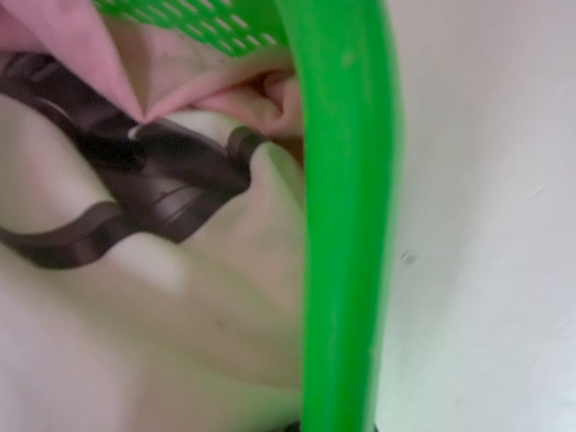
Let me know the depth of pixel (528,339). I need it in millimetres.
=> 115 millimeters
Let me know the depth of pixel (462,310). I need it in millimetres.
=> 128 millimeters
Let me know the depth of pixel (551,114). I need it in millimetres.
=> 103 millimeters
Let me know the depth of pixel (551,43). I need it in millimetres.
=> 101 millimeters
Let me know the depth of pixel (526,246). I need it in millimetres.
=> 111 millimeters
Let me know the depth of pixel (436,378). I need it in millimetres.
=> 138 millimeters
